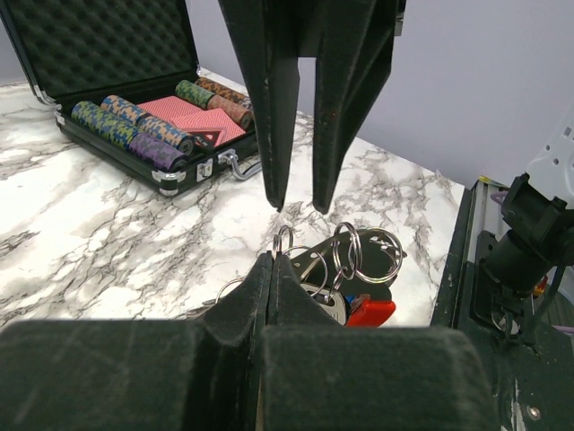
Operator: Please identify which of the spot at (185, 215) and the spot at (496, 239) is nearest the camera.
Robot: The spot at (185, 215)
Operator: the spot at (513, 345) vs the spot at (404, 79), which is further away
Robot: The spot at (404, 79)
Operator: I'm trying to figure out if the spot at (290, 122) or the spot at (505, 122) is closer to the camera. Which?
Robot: The spot at (290, 122)
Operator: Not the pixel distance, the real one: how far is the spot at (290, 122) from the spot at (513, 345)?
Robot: 14.6 in
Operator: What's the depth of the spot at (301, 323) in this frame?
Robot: 3.1 in
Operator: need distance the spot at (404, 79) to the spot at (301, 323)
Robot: 27.3 in
